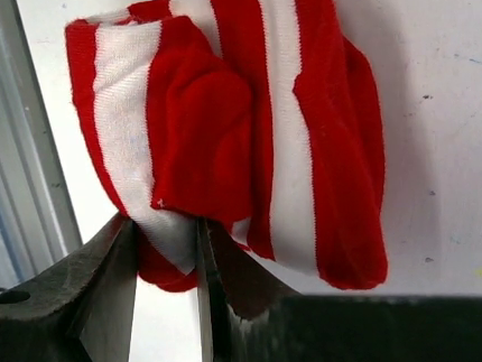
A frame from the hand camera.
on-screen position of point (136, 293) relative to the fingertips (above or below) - below
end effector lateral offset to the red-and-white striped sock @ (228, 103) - right 1.7 centimeters
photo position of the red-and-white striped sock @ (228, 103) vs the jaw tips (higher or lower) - higher
